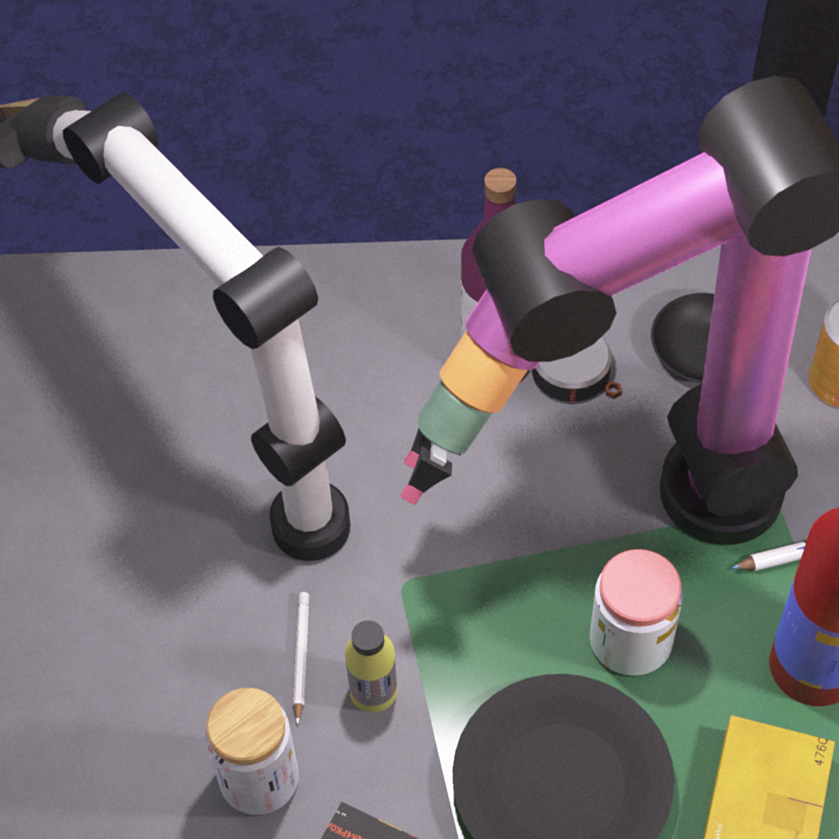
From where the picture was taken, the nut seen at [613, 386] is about 1.9 m away.
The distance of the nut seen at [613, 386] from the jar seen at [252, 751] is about 0.6 m.
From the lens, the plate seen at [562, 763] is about 1.7 m away.
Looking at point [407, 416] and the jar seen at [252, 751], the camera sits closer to the jar seen at [252, 751].
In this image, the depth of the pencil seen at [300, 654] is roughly 1.7 m.
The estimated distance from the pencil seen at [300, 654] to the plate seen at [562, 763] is 0.3 m.
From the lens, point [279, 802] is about 1.7 m away.
